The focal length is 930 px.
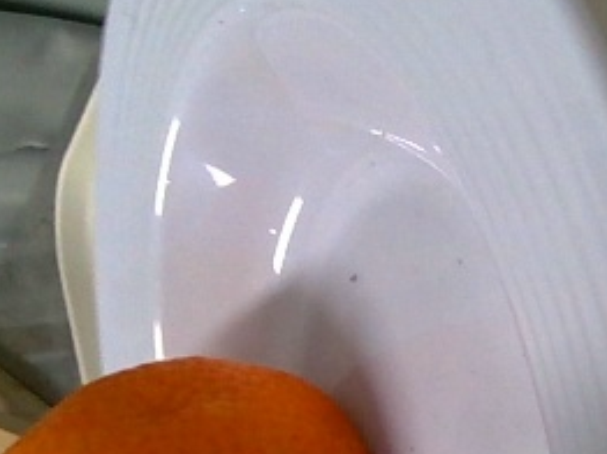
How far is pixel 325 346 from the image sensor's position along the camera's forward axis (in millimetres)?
189

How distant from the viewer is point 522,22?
0.243 ft

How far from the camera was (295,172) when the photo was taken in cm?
19.0

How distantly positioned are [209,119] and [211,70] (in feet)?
0.042

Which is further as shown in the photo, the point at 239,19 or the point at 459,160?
the point at 239,19

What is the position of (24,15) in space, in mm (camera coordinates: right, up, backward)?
(-94, 71, -355)

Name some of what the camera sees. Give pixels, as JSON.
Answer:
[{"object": "plate", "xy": [427, 147]}]

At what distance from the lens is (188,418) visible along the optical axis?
160mm

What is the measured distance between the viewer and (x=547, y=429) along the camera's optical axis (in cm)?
7.6

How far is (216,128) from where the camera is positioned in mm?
194

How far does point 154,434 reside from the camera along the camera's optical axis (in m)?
0.157

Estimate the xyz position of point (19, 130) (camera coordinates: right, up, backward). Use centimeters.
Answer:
(-10.9, 3.6, -39.7)

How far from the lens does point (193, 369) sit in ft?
0.563

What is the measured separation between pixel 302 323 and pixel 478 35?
0.401 feet

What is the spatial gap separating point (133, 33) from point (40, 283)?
0.271 meters

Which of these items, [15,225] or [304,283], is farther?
[15,225]

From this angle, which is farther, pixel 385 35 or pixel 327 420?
pixel 327 420
